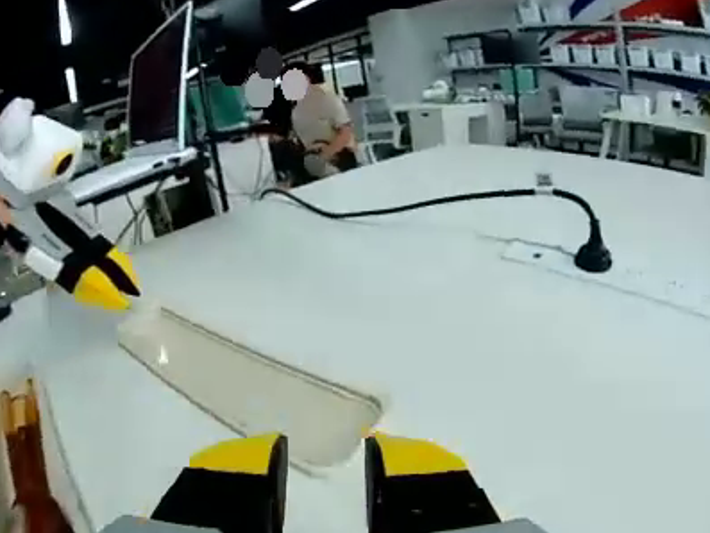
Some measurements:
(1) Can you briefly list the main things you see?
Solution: White tables, a beige tray, a power cable, a monitor, robot grippers, shelves, chairs and a seated person.
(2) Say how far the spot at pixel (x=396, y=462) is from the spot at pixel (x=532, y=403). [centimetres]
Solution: Close to 12.5 centimetres.
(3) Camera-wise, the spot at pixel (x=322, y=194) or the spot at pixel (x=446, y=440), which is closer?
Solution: Looks like the spot at pixel (x=446, y=440).
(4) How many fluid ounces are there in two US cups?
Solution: There are 16 US fluid ounces in two US cups.
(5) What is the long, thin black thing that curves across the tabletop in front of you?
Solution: It is a power cable with a plug on its end.
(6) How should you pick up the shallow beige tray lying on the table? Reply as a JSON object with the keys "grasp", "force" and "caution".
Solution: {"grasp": "pinch one raised edge between the two fingers", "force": "gentle but firm", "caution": "keep it level and avoid bending it"}
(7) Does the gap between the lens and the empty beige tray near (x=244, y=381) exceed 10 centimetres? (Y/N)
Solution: Y
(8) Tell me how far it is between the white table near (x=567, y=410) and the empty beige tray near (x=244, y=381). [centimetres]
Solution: Straight line: 19.0 centimetres.
